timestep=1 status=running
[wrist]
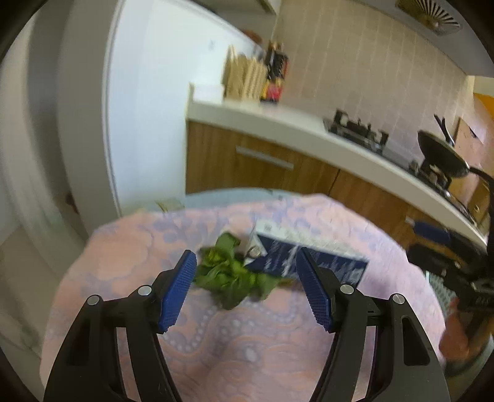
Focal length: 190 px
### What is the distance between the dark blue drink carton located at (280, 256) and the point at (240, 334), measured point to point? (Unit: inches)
3.3

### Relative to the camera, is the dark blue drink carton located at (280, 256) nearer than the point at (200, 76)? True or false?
true

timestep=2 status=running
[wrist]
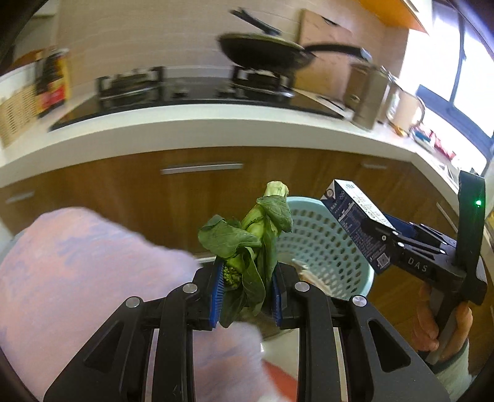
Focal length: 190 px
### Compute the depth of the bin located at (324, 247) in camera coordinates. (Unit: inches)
17.7

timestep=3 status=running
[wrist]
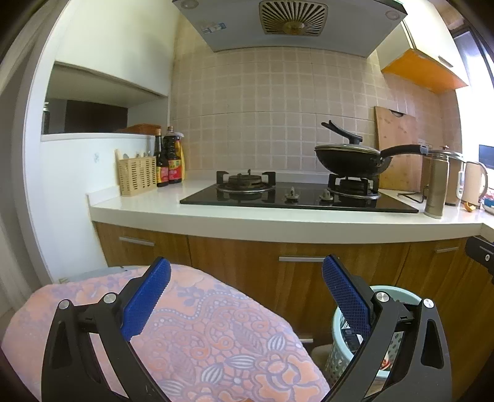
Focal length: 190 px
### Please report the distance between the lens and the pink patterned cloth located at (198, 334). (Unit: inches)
8.8

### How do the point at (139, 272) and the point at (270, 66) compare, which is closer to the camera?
point at (139, 272)

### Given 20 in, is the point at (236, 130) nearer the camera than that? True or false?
false

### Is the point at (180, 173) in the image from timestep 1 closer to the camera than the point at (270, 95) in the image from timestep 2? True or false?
false

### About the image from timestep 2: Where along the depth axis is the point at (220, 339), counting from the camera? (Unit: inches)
6.0

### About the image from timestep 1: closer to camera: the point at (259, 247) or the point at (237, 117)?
point at (259, 247)

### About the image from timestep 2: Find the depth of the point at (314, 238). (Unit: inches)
18.2

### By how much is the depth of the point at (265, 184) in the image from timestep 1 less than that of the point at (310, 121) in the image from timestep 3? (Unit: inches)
14.4

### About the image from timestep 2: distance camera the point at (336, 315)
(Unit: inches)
2.5

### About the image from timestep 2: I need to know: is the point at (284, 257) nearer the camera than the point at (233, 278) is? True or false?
false

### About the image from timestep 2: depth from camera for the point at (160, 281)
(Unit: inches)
7.3

